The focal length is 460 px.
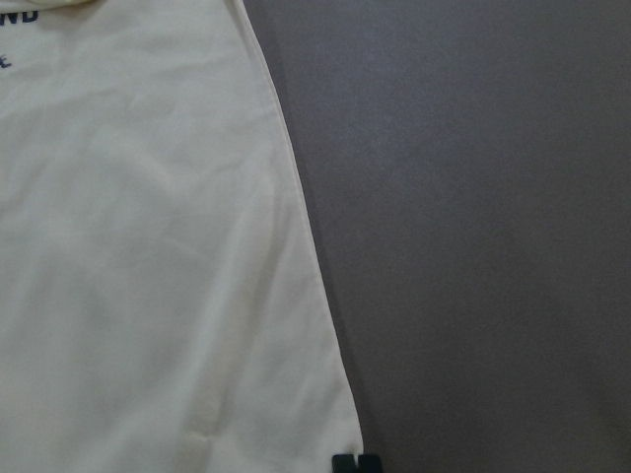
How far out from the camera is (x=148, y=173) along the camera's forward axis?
0.659 ft

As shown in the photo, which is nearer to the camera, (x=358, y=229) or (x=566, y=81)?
(x=358, y=229)

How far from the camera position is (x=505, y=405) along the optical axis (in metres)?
0.17

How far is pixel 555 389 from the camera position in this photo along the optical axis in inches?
6.56

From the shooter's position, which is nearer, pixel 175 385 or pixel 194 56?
pixel 175 385

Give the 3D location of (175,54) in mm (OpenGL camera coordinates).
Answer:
(-71, 90, -228)

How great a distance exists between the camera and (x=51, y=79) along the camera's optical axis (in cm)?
22.1

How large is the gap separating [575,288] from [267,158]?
13.8 centimetres

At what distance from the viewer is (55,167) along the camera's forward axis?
0.20 m

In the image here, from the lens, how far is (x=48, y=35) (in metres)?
0.23

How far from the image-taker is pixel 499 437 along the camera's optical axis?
6.37 inches

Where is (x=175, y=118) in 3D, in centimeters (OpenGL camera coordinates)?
(-6.6, 5.5, -21.3)

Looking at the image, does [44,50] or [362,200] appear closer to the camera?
[362,200]

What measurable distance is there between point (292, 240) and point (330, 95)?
0.08 meters

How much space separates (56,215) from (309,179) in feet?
0.36

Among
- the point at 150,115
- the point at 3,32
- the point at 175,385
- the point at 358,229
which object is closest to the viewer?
the point at 175,385

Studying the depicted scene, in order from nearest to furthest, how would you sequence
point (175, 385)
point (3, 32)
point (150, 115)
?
point (175, 385) → point (150, 115) → point (3, 32)

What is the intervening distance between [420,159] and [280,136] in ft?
0.21

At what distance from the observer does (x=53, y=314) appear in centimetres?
17.9

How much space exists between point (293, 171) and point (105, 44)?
12.1 cm

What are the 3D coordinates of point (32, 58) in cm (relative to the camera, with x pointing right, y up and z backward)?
(-14.2, 8.8, -22.6)

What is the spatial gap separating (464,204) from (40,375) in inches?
7.15

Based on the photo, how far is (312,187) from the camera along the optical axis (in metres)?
0.20
